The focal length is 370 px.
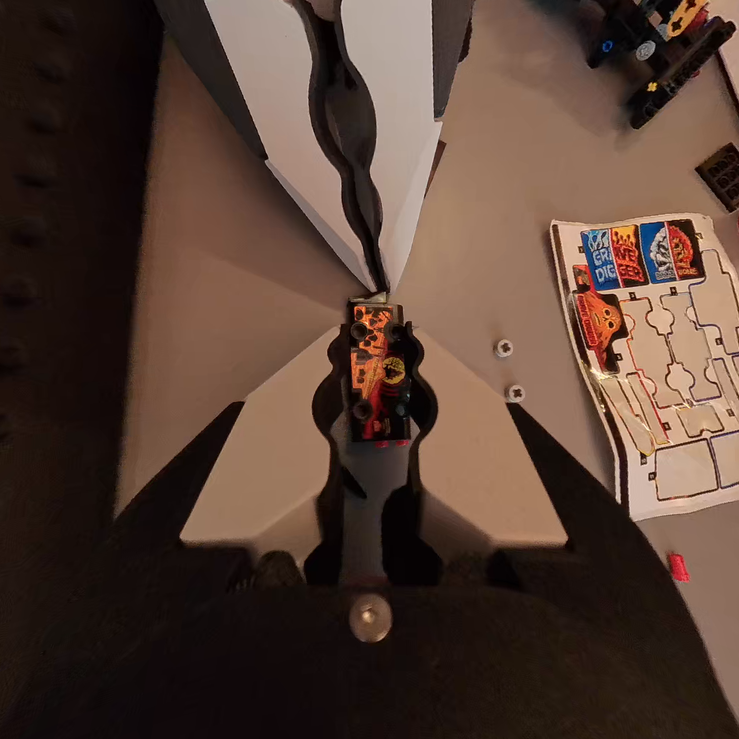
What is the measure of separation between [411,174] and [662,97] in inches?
6.75

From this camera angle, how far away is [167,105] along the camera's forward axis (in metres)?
0.161

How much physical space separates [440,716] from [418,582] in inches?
4.35

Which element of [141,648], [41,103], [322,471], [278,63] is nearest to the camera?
[141,648]

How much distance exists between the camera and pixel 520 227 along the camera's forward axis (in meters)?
0.179

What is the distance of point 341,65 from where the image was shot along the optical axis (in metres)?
0.177

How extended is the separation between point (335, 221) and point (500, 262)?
86 mm

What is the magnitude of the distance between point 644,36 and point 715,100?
7.3cm

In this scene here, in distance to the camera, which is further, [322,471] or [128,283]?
[128,283]

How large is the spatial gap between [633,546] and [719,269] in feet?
0.679

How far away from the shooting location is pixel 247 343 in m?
0.149

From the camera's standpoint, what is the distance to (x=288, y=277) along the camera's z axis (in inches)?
6.16

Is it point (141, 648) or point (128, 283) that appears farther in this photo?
point (128, 283)

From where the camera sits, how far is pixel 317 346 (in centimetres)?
11.7

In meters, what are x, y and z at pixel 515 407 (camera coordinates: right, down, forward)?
(0.037, 0.010, 0.092)

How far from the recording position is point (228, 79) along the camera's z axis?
0.360 feet

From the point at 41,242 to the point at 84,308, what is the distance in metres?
0.025

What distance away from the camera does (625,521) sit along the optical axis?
6.6 centimetres

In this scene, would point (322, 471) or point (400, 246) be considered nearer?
point (322, 471)

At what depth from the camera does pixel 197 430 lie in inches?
5.52

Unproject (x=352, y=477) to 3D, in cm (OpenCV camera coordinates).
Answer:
(-0.7, 4.2, 14.3)

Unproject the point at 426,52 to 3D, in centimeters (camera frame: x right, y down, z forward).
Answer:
(1.6, -9.0, 10.2)

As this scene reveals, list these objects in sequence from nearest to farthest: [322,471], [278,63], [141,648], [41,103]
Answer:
[141,648], [322,471], [278,63], [41,103]
